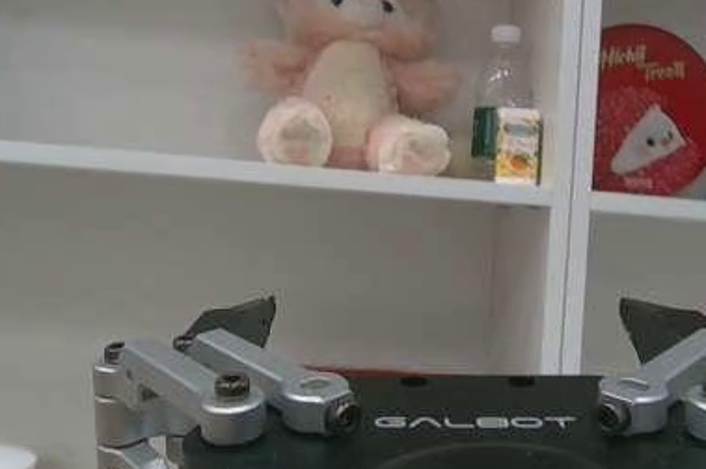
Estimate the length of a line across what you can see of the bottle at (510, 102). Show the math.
Physical size ~ 5.7 cm
Opposite edges: (477, 99), (529, 105)
Size in pixels = sqrt((529 - 477)**2 + (105 - 99)**2) = 52 px
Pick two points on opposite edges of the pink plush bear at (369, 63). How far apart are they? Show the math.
Physical size ~ 23.5 cm
Opposite edges: (246, 53), (456, 71)
Size in pixels = sqrt((456 - 246)**2 + (71 - 53)**2) = 211 px
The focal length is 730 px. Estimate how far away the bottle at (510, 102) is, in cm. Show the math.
Depth = focal length * physical size / size in pixels = 730 * 5.7 / 52 = 80.0 cm
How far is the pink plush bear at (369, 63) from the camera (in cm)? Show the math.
Depth = focal length * physical size / size in pixels = 730 * 23.5 / 211 = 81.3 cm
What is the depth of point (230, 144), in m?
0.903
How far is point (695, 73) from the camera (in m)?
0.892
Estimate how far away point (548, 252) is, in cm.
69.1
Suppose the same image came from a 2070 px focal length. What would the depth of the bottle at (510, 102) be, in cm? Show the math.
Depth = focal length * physical size / size in pixels = 2070 * 5.7 / 52 = 226.9 cm
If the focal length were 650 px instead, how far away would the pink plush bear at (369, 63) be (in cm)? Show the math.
Depth = focal length * physical size / size in pixels = 650 * 23.5 / 211 = 72.4 cm
